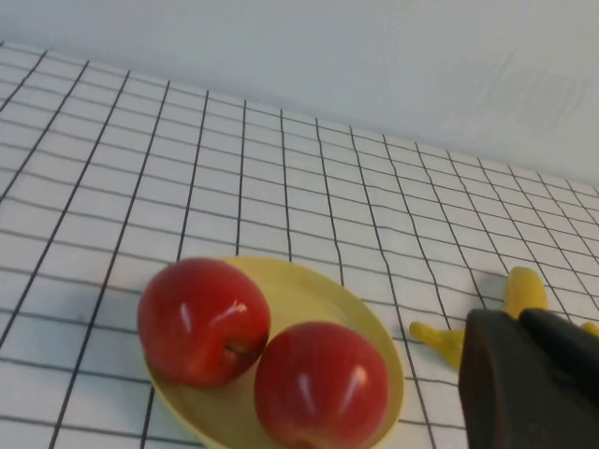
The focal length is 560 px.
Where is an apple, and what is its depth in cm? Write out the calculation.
Location: (202, 312)
Opposite edges: (138, 322), (270, 322)
Size in pixels = 270 - 138 = 132 px
True size ≈ 7.9 cm
Depth = focal length × true size / size in pixels = 560 × 7.9 / 132 = 33.5 cm
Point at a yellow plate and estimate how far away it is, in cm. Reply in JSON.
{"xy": [219, 415], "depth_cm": 36.0}
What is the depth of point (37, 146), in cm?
54.5
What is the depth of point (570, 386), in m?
0.083
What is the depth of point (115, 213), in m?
0.496
